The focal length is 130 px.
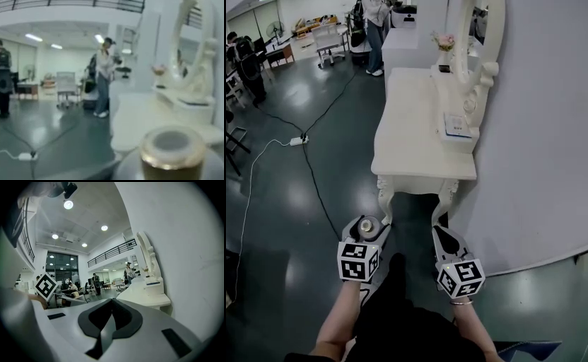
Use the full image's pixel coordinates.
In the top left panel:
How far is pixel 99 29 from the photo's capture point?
13.705 ft

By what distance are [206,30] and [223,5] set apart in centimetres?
18.0

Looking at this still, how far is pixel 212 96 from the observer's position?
1.598ft

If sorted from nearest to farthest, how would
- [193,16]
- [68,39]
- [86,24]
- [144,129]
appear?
[144,129], [193,16], [86,24], [68,39]

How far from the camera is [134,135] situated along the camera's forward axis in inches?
16.47

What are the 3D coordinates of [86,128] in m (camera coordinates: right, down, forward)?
(-0.453, 0.643, 2.276)

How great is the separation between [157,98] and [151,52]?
0.942m

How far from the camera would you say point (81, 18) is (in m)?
3.693

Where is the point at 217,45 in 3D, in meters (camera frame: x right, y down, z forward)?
(0.499, -0.242, 0.464)

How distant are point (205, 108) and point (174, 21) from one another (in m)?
1.046

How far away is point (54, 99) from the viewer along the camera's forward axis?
4066 mm

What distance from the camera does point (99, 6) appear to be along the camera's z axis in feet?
11.842

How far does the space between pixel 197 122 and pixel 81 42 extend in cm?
511.1

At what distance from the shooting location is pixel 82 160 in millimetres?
1453

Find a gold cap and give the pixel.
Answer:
(172,169)

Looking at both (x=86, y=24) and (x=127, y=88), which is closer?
(x=127, y=88)

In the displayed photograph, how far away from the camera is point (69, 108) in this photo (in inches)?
131.28

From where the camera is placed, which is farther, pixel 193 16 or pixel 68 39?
pixel 68 39
